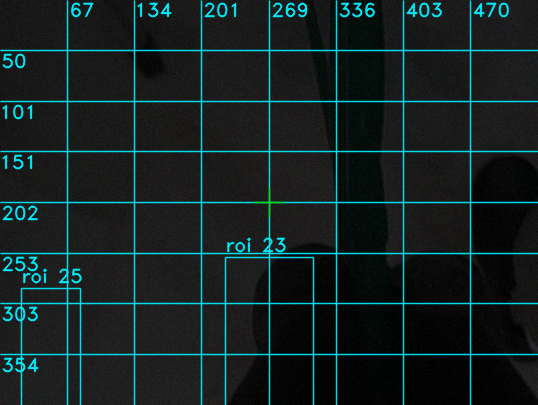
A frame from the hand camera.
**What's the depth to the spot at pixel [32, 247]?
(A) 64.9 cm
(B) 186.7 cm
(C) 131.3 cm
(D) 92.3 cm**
A

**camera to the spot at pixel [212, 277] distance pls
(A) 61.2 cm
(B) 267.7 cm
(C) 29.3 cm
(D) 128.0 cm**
A

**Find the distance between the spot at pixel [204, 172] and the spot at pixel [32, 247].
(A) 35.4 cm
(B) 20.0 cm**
B

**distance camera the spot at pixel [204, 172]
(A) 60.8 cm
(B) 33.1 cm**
A

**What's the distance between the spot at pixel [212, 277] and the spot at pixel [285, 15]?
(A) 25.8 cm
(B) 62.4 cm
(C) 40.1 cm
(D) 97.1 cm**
A

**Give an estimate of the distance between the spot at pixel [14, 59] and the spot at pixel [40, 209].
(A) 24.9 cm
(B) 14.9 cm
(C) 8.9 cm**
B

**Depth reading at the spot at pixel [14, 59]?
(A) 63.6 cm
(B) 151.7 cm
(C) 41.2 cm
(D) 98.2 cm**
A

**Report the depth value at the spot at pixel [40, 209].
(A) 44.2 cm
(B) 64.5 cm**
B

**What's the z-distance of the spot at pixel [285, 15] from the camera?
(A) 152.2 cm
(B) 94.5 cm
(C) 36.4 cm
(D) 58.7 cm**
D

